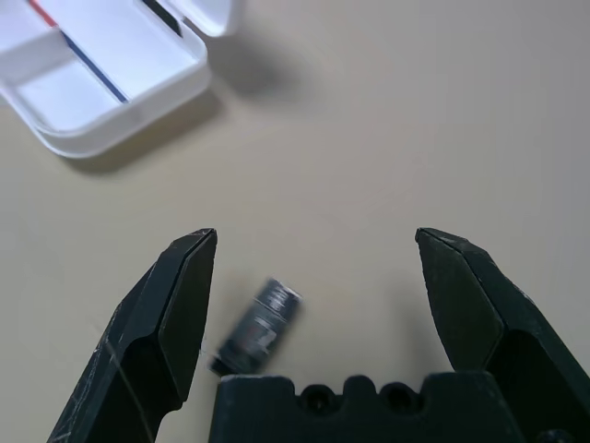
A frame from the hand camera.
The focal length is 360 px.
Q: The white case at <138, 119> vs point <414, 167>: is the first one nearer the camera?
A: Yes
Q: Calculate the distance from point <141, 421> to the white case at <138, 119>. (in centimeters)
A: Point <141, 421> and the white case at <138, 119> sit about 14.4 cm from each other.
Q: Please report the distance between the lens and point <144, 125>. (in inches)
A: Seen from the camera, point <144, 125> lies at a depth of 7.2 in.
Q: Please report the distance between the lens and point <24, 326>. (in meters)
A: The range from the camera to point <24, 326> is 0.138 m.
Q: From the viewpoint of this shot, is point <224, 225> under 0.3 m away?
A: Yes
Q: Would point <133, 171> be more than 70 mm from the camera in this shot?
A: Yes
